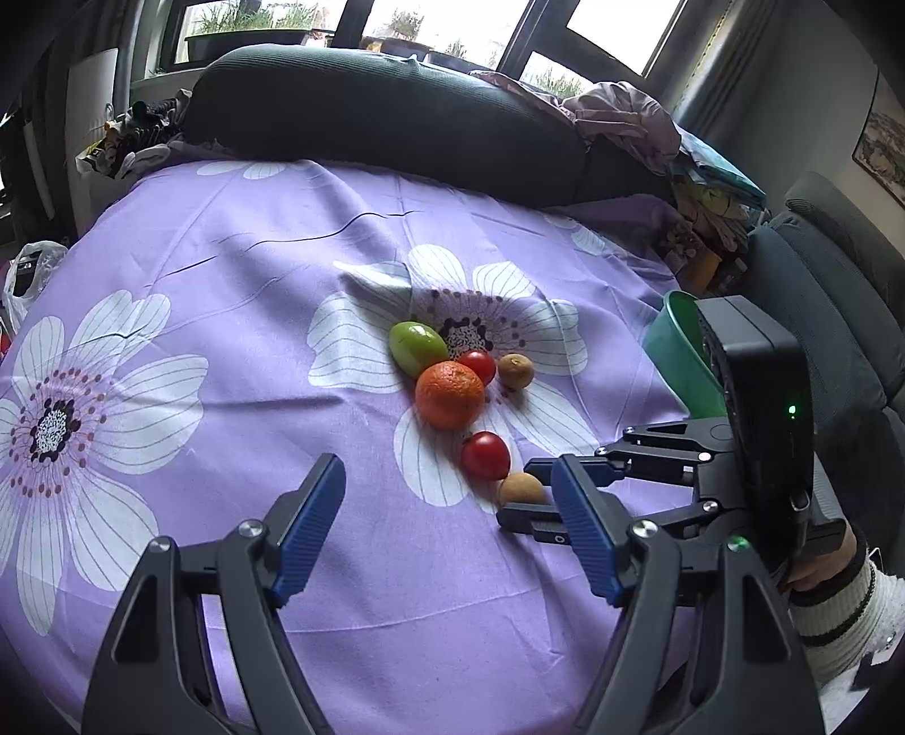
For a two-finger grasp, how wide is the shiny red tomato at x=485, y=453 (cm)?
2.8 centimetres.

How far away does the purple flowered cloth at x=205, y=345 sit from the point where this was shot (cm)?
18.2 centimetres.

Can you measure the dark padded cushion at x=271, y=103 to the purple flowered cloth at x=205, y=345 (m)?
0.466 metres.

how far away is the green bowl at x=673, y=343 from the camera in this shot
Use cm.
27.4 centimetres.

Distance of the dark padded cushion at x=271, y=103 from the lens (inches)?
14.5 inches.

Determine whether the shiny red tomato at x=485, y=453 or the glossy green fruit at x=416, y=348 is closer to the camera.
The shiny red tomato.

